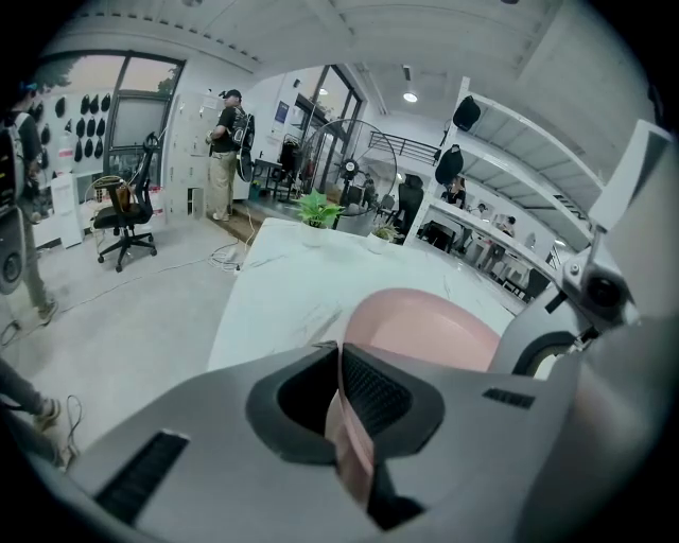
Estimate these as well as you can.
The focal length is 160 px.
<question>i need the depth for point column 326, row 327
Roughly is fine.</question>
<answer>about 0.16 meters</answer>
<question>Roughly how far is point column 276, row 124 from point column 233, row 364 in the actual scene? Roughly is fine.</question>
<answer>about 4.16 meters</answer>
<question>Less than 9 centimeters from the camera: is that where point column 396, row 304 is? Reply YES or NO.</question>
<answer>NO</answer>
